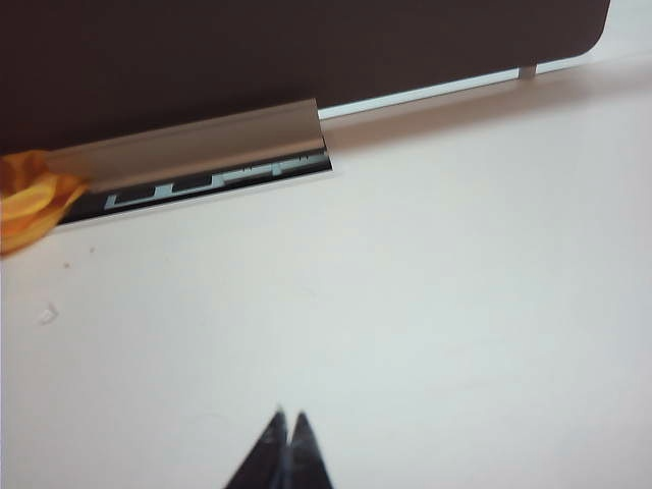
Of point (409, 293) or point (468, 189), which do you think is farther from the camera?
point (468, 189)

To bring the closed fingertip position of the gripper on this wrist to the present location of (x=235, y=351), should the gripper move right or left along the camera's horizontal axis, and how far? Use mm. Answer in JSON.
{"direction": "left", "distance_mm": 74}

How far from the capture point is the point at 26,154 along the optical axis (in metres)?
0.63

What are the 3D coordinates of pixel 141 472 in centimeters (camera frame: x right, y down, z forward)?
(-13.6, 15.9, 32.6)

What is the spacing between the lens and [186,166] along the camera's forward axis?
25.41 inches

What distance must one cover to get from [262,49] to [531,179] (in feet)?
1.21

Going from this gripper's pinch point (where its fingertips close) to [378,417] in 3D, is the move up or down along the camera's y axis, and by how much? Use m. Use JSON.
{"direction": "down", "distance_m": 0.084}

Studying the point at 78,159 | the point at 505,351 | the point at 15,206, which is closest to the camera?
the point at 505,351

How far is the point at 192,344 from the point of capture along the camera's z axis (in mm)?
405

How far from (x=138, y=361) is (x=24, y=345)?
0.12 meters

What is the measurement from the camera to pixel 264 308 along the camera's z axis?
1.395 feet

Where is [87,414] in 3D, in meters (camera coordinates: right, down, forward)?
(-0.196, 0.134, 0.369)

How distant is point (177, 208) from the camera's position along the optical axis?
0.57m

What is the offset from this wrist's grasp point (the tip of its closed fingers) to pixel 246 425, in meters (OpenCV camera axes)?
(-0.056, 0.094, 0.246)

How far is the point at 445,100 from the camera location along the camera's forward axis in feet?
2.22

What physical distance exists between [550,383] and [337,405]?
0.501 ft

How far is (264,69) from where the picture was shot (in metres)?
0.61

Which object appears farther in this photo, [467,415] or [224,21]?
[224,21]

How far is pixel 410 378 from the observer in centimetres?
34.9

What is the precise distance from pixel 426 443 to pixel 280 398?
112 millimetres

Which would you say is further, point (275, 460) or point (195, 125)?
point (195, 125)

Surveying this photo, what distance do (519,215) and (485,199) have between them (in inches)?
1.65

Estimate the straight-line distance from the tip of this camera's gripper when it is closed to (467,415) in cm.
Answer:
26.1

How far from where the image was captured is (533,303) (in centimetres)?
38.4

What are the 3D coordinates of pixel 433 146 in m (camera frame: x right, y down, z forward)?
(0.126, -0.127, 0.590)

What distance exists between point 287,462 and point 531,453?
0.26 meters

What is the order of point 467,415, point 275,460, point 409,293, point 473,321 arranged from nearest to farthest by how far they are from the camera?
point 275,460 < point 467,415 < point 473,321 < point 409,293
